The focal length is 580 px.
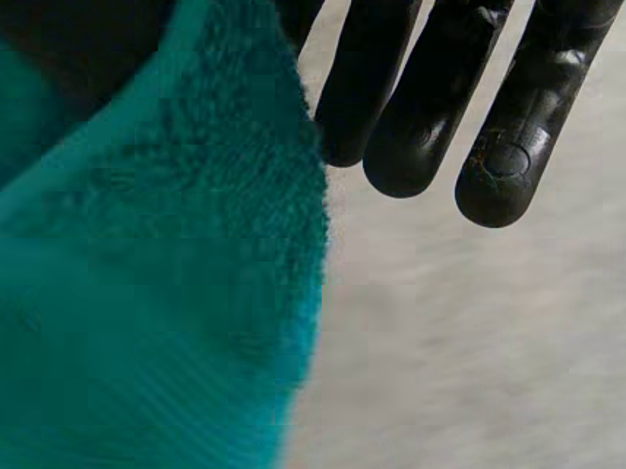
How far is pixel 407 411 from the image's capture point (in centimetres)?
55.2

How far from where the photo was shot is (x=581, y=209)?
57.2 cm

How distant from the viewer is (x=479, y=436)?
55.2 cm

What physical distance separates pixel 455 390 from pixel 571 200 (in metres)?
0.221

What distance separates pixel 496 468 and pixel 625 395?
144 millimetres

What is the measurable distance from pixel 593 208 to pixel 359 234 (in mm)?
237

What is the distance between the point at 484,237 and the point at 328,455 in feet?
0.843

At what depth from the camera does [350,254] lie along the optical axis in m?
0.561

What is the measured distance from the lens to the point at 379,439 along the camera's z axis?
55.0 cm

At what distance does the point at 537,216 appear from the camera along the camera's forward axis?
0.570m

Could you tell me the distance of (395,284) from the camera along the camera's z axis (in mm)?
560

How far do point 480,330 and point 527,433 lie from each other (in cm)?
10.5

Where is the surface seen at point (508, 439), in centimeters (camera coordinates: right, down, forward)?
(18.6, 19.4, 55.2)

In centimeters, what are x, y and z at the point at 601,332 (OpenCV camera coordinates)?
(28.1, 9.5, 56.1)

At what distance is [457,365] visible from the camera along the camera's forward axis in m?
0.557

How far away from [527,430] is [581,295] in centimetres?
14.0

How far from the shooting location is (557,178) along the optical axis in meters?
0.574

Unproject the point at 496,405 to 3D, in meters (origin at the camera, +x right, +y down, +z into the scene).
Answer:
(0.175, 0.163, 0.554)
